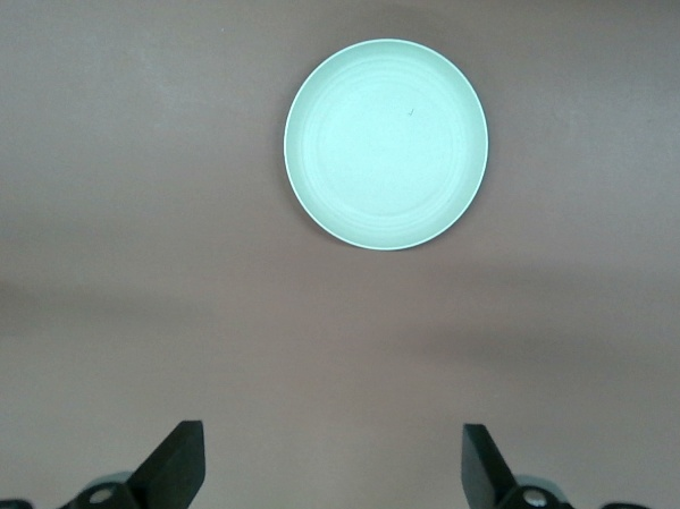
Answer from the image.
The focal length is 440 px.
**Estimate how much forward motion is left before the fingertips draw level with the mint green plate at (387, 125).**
about 359 mm

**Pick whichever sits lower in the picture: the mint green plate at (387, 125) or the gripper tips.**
the gripper tips

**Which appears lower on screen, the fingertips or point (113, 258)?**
the fingertips

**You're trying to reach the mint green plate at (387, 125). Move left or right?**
right

